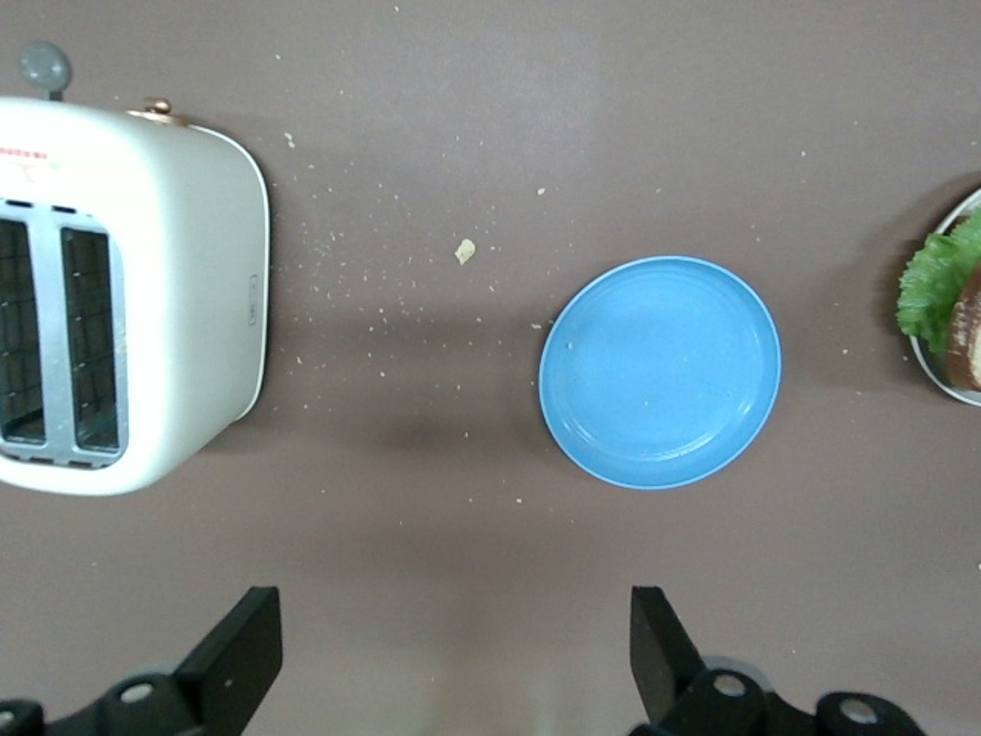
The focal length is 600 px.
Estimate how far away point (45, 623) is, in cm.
56.4
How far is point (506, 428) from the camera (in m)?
0.518
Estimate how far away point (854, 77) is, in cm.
44.5
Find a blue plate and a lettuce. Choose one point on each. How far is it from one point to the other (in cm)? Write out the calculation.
Blue plate: pixel (659, 376), depth ≈ 50.2 cm
Lettuce: pixel (938, 272), depth ≈ 45.4 cm
Difference in the image plane ≈ 21.8 cm
Depth difference = 50.2 - 45.4 = 4.8 cm
Total distance = sqrt(difference in the image plane^2 + depth difference^2) = sqrt(21.8^2 + 4.8^2) = 22.3 cm
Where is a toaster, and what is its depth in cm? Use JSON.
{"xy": [134, 213], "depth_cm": 30.9}
